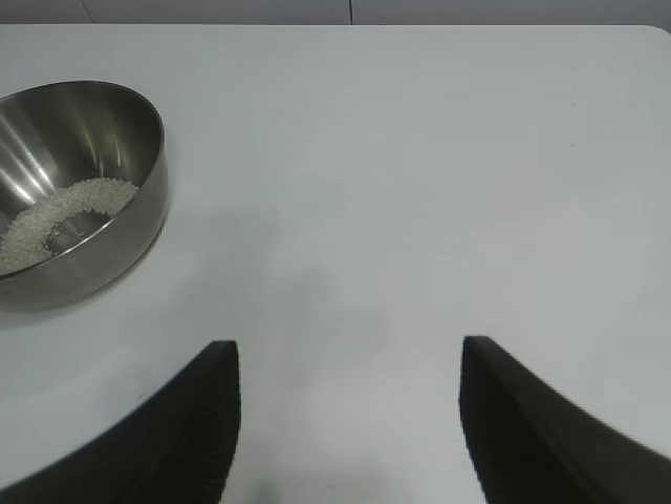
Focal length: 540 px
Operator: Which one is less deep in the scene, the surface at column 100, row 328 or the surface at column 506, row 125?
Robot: The surface at column 100, row 328.
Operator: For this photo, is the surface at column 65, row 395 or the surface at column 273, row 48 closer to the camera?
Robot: The surface at column 65, row 395.
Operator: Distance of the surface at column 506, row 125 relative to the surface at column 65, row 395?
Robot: 37.8 centimetres.
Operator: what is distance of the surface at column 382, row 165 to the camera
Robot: 42.9 centimetres.
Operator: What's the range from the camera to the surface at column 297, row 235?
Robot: 38.2 centimetres.
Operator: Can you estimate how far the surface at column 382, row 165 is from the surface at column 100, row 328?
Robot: 23.4 centimetres.
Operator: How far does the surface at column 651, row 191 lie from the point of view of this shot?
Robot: 39.2 centimetres.
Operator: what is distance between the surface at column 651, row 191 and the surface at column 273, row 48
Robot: 38.0 centimetres.
